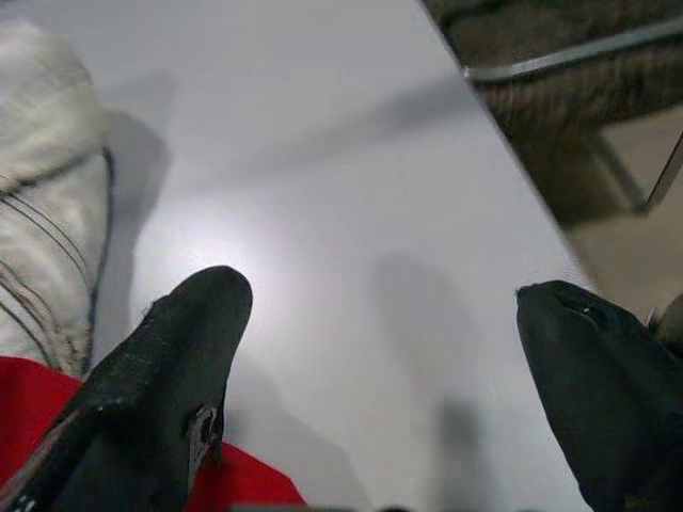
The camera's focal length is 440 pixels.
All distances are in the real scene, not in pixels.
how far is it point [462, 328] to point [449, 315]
0.007 m
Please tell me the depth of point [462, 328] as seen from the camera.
0.162 m
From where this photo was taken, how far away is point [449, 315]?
0.166 m
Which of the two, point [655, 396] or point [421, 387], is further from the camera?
Point [421, 387]
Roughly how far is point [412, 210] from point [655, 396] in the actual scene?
0.140 m
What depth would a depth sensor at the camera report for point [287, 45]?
0.288 m
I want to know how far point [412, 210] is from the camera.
0.195 m
